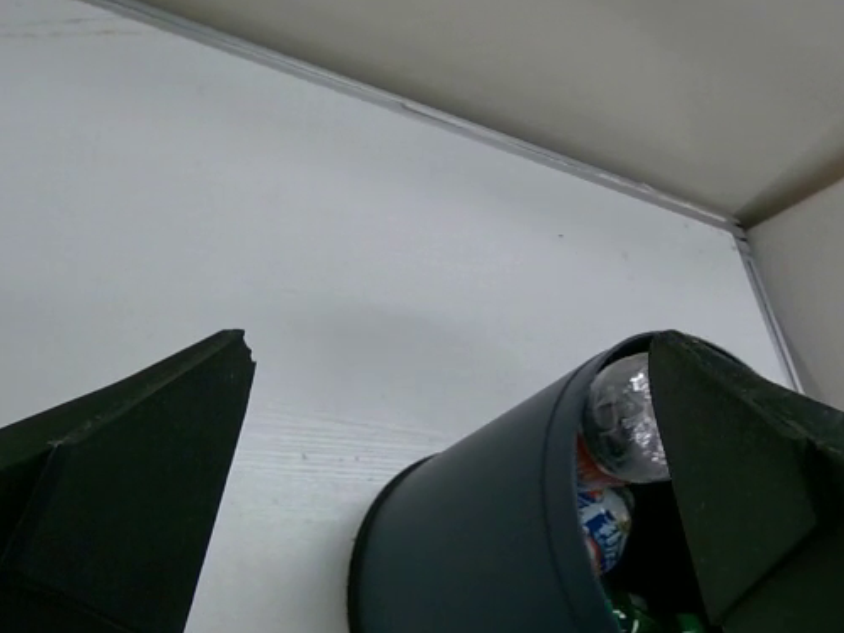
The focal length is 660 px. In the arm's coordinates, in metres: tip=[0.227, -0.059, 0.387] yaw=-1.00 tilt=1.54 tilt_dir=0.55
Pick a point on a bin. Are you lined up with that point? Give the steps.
Bin: pixel (486, 549)
Spot straight below the gripper: (163, 615)
Offset right in the image: about 0.134 m
Offset up in the image: about 0.018 m
Image right, in the arm's axes = (cos(yaw), sin(yaw)) = (cos(-1.00), sin(-1.00)) = (0.540, -0.841)
Image up, in the arm's axes = (-sin(yaw), cos(yaw)) = (0.841, 0.540)
Move = offset right * image right + offset up * image up = 0.134 * (0.540, -0.841) + 0.018 * (0.841, 0.540) = (0.087, -0.103) m
New position = tip + move = (0.227, -0.059) + (0.087, -0.103) = (0.314, -0.162) m
Length of the move = sqrt(0.087^2 + (-0.103)^2) = 0.135 m
Lined up (within 0.02 m)? 0.135 >= 0.02, so no
